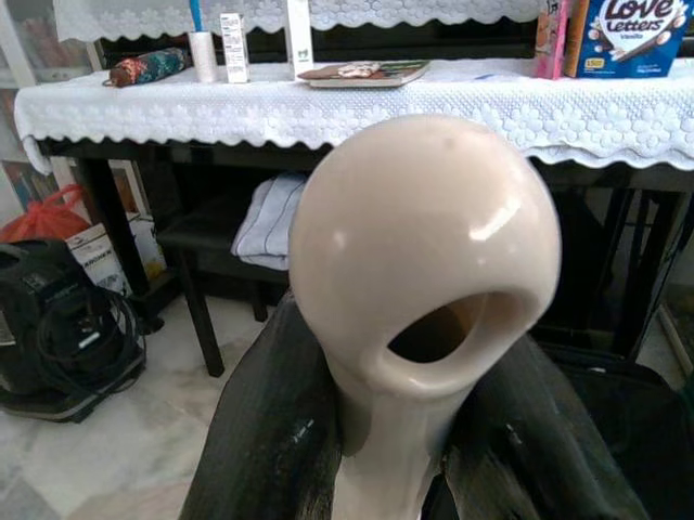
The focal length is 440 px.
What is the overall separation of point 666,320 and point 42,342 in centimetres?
159.9

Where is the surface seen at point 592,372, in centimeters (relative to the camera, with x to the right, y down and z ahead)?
(47.4, 22.6, 86.3)

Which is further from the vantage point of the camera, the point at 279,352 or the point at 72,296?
the point at 72,296

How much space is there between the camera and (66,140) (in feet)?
3.323

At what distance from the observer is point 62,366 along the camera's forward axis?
3.342 ft

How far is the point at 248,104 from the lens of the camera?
826 mm

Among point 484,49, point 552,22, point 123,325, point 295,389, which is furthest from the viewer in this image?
point 123,325

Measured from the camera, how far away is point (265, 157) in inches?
33.95

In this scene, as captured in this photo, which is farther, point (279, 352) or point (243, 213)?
point (243, 213)

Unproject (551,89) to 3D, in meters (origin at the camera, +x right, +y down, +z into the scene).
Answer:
(0.302, -0.254, 0.664)

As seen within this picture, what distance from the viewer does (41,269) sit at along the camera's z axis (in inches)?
39.15

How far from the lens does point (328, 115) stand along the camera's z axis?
0.781 metres

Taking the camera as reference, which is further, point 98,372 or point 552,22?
point 98,372

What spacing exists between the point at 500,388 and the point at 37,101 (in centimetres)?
123.7

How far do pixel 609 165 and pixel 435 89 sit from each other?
294 millimetres

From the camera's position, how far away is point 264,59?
1063mm

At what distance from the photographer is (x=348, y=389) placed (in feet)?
0.201

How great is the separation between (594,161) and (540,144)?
0.274ft

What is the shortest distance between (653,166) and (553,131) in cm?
15.3

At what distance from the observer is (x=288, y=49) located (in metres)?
0.872

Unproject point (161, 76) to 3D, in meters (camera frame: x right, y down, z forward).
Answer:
(-0.439, -0.418, 1.015)

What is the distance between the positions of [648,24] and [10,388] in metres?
1.480

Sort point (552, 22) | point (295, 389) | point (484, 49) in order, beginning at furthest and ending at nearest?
point (484, 49), point (552, 22), point (295, 389)
